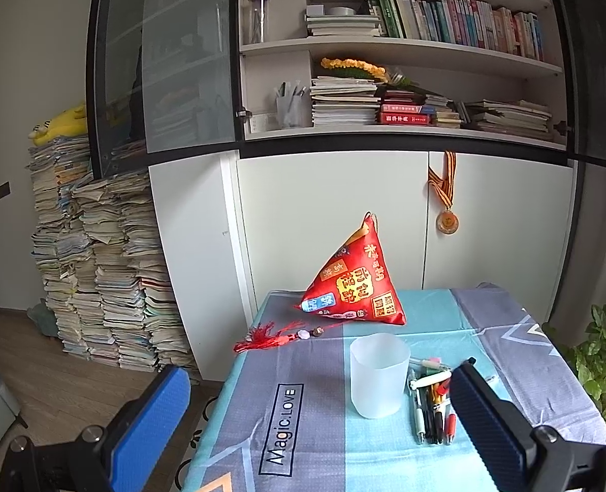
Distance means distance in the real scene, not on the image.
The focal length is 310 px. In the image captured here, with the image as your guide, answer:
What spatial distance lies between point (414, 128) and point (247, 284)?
0.664 meters

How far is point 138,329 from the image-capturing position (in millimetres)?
1123

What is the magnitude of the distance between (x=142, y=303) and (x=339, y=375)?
93.9 centimetres

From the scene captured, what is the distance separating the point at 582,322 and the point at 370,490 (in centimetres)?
97.5

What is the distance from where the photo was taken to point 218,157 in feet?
2.534

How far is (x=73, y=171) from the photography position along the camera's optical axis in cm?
103.5

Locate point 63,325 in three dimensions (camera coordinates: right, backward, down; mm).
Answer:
(-1253, -1220, 364)

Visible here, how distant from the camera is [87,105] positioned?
324mm

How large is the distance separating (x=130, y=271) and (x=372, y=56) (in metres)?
1.123

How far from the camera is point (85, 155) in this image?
43.05 inches

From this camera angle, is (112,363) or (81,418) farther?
(112,363)

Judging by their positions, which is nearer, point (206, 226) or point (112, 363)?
point (206, 226)

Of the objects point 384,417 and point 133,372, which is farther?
point 133,372

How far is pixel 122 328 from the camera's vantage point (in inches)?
44.88

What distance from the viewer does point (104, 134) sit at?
1.161ft

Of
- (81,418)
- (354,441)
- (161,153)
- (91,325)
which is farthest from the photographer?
(91,325)

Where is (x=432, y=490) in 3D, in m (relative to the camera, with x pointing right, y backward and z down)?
(0.139, -0.240, 0.266)

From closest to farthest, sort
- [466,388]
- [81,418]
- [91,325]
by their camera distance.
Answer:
[466,388] → [81,418] → [91,325]

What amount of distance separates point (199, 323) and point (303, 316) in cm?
49.4

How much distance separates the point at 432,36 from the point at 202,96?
2.393 feet

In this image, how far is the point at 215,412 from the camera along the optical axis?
386mm

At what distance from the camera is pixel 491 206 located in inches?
30.92

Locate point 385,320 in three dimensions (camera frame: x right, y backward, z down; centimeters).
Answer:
(15.6, -56.3, 13.9)
